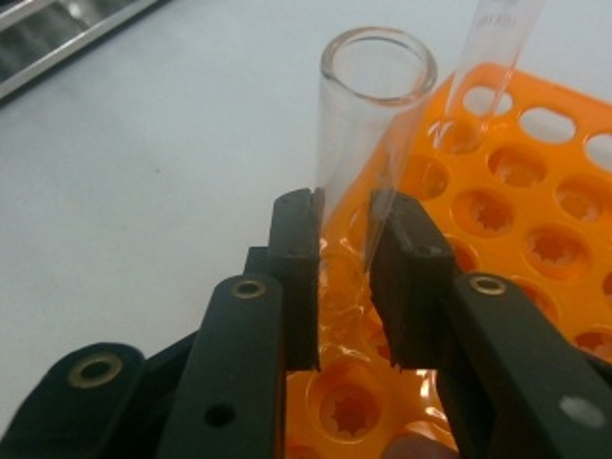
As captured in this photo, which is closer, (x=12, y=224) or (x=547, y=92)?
(x=547, y=92)

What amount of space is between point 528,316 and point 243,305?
0.046 meters

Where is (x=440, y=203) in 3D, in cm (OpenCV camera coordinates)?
(4.1, -0.8, 12.6)

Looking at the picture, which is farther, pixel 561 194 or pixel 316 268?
pixel 561 194

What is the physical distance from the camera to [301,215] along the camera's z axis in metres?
0.092

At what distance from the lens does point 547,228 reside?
11.9 centimetres

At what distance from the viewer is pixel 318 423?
9.9cm

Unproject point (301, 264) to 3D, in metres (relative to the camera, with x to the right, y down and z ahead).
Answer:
(-0.001, 0.007, 0.078)

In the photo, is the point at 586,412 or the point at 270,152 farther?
the point at 270,152

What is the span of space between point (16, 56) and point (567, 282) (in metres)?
0.298

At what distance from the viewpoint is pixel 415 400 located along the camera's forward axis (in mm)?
99

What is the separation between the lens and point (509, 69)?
0.116 metres

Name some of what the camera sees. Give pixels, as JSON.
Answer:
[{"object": "tube", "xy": [366, 144]}]

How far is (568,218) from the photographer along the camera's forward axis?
0.391 ft

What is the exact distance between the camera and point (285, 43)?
0.256 metres

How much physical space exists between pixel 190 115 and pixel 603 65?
225mm

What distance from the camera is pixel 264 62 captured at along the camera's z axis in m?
0.249

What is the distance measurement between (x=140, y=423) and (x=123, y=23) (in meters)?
0.297
